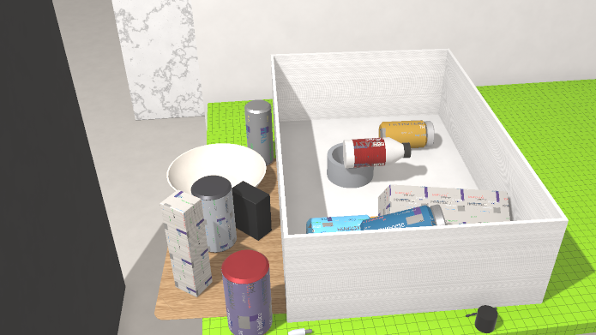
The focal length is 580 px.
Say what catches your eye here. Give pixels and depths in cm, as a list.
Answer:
- can (247, 293): 80.1 cm
- bowl (216, 164): 121.1 cm

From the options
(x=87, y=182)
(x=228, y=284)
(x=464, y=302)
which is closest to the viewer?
(x=228, y=284)

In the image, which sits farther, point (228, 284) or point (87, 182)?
point (87, 182)

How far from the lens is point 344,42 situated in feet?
4.600

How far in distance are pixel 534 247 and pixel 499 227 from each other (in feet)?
0.242

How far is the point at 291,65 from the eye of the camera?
1.290m

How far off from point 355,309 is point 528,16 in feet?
3.056

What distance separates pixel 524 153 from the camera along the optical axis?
4.101 ft

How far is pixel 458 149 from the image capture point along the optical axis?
1253mm

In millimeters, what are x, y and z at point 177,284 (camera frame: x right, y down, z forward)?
(-190, 187, 940)

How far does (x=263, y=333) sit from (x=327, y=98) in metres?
0.640

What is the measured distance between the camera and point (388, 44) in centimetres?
141.9

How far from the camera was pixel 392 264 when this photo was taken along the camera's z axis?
2.724 ft

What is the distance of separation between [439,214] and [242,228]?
1.208 feet

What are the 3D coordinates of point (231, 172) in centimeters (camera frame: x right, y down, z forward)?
(-13.4, 1.0, 119.9)

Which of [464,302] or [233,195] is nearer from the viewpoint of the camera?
[464,302]

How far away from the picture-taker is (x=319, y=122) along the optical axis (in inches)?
53.63

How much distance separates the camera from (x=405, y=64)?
130.7 cm
